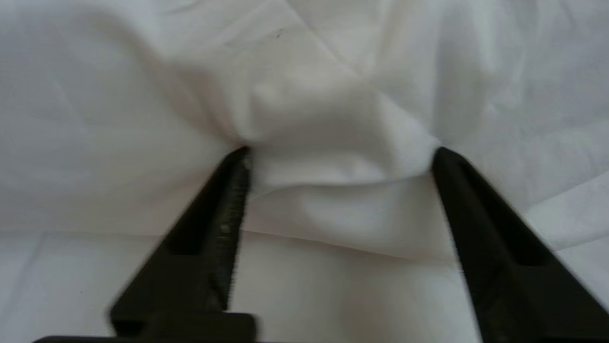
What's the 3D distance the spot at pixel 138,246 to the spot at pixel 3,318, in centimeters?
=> Approximately 6.0 cm.
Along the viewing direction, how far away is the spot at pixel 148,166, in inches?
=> I'd estimate 4.5 in.
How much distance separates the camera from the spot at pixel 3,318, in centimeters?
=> It's about 14.0 cm away.
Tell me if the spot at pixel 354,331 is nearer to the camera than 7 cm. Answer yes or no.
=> no
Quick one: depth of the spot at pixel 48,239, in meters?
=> Maybe 0.154 m.
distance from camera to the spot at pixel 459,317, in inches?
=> I'd estimate 4.7 in.
